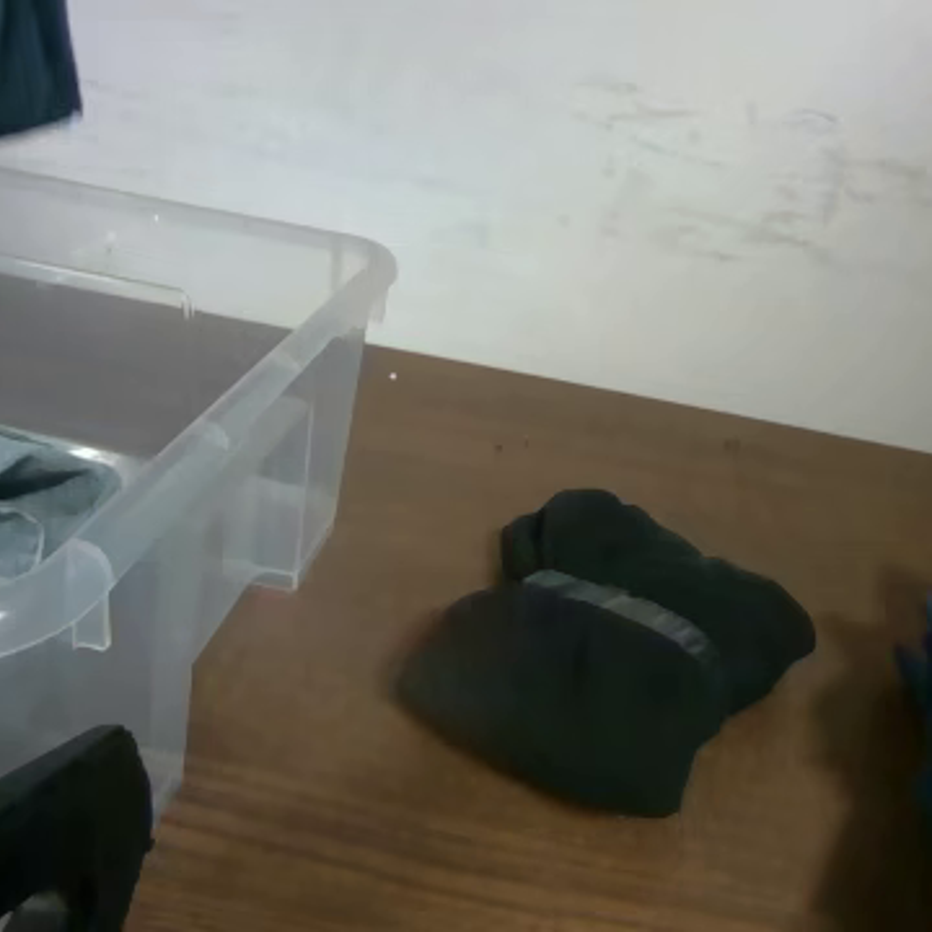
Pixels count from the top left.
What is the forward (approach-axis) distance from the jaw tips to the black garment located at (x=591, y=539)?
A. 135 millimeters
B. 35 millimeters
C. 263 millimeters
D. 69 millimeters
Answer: C
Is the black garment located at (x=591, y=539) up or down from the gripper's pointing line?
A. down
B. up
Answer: A
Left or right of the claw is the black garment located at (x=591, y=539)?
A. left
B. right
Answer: B
